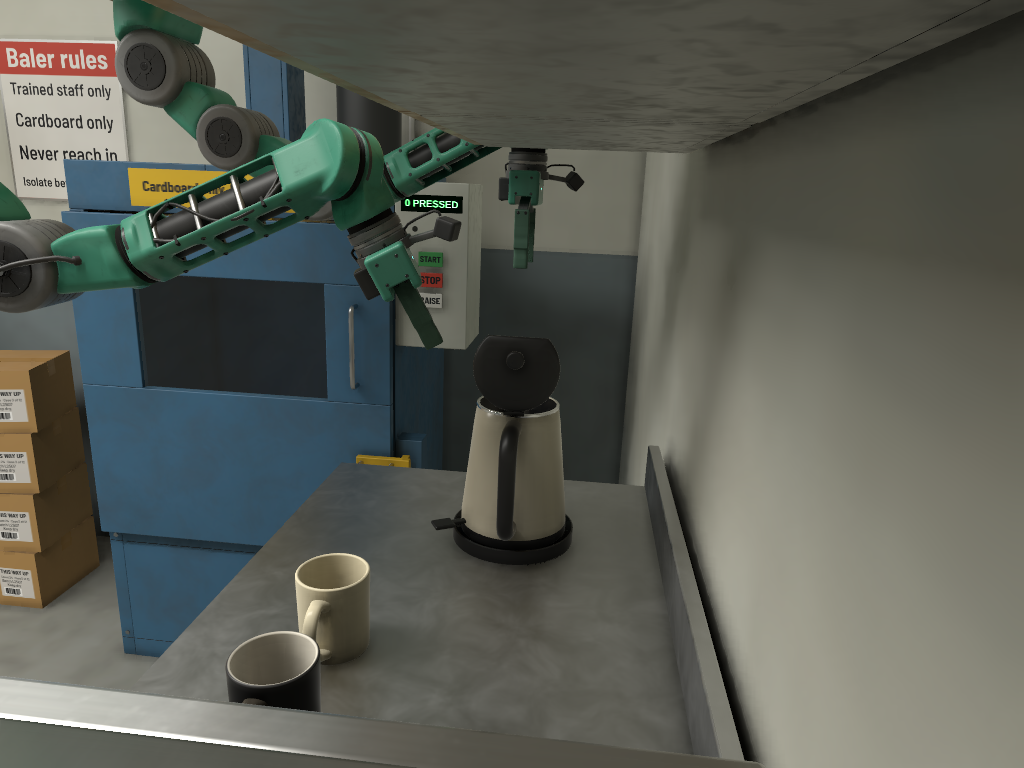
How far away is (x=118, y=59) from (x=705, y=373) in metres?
1.049

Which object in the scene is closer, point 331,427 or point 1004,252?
point 1004,252

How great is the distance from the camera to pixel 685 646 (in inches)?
29.10

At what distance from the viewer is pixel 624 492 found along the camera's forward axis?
1.239m

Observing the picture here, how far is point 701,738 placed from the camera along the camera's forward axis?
0.628 m

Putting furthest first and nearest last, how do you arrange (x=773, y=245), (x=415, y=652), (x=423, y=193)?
1. (x=423, y=193)
2. (x=415, y=652)
3. (x=773, y=245)

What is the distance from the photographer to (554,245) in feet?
7.567

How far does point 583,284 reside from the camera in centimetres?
232.5

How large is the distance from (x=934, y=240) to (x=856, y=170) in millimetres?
125

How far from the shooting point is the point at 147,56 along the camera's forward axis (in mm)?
1124

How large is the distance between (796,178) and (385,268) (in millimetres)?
424

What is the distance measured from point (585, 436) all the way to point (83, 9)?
7.124 feet

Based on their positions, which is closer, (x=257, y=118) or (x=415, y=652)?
(x=415, y=652)

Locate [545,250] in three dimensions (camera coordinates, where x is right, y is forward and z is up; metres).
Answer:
(0.111, 2.314, 0.441)

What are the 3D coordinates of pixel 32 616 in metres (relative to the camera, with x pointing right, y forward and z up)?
(-1.551, 2.266, -0.752)

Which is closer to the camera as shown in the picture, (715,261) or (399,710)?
(399,710)

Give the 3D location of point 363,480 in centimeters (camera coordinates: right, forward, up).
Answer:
(-26.4, 124.5, -17.2)

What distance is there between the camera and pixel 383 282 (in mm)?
775

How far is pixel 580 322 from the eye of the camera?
235.9 cm

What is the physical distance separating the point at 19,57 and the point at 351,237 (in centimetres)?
230.6

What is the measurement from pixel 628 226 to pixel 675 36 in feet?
6.656

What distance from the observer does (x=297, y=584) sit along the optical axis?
748 millimetres

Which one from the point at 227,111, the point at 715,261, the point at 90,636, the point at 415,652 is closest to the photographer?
the point at 415,652
